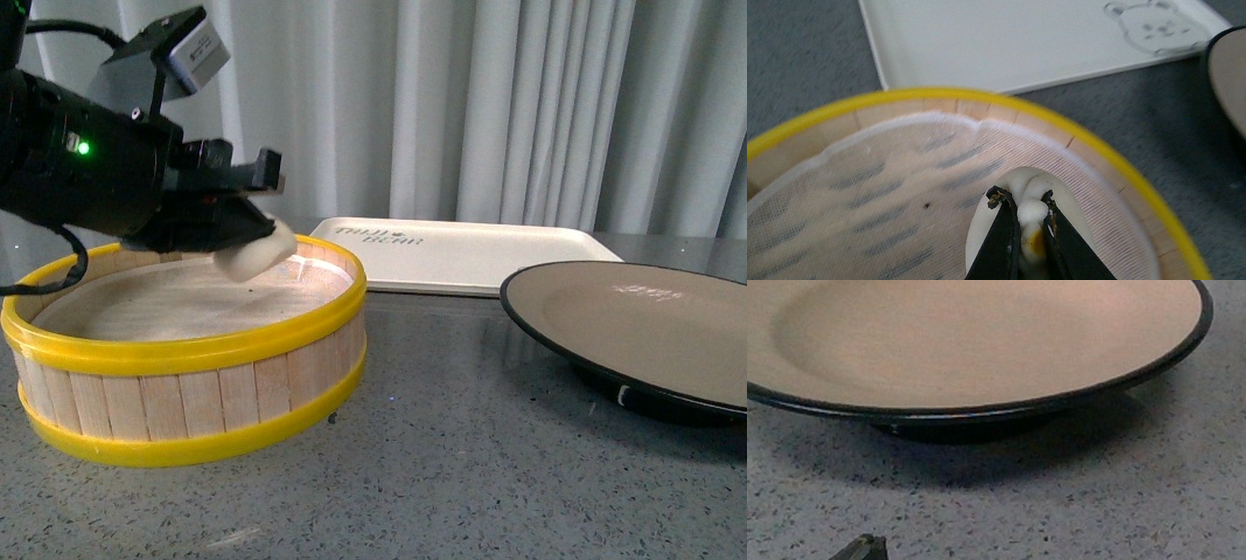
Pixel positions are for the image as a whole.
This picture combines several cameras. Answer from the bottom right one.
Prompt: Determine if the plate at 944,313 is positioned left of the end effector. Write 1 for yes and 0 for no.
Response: 1

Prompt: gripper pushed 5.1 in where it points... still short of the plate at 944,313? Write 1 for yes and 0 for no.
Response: 1

